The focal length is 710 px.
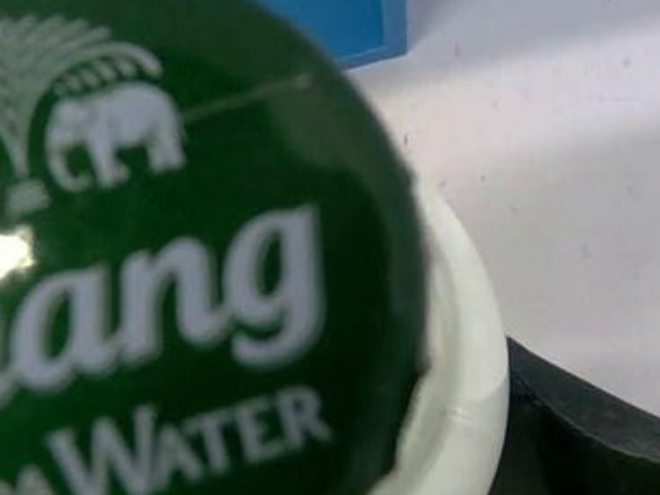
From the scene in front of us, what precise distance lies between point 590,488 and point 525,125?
12.64 inches

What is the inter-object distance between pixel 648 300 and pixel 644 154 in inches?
2.89

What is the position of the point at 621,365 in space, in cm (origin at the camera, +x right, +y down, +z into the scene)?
(12.9, 5.2, 32.6)

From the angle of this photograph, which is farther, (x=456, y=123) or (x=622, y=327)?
(x=456, y=123)

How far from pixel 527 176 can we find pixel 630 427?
28.9 cm

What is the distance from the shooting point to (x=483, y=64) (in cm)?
37.7

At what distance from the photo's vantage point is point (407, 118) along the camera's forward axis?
14.66 inches

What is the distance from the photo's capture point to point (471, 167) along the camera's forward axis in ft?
1.19

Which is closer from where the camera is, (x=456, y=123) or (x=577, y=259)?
(x=577, y=259)

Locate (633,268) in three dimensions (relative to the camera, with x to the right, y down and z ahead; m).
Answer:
(0.140, 0.009, 0.338)

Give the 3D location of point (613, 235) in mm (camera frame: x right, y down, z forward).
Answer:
(134, -6, 344)

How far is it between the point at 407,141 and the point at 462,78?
4.6cm

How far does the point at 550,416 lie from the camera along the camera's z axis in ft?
0.27

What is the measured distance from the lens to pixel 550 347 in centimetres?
33.1

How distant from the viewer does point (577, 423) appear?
80mm

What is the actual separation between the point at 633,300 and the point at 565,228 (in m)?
0.04

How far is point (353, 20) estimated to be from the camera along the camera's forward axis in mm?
382

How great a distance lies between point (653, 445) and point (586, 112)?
1.046 feet

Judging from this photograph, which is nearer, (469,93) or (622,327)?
(622,327)

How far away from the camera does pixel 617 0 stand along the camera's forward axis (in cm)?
38.0

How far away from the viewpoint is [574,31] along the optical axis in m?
0.38
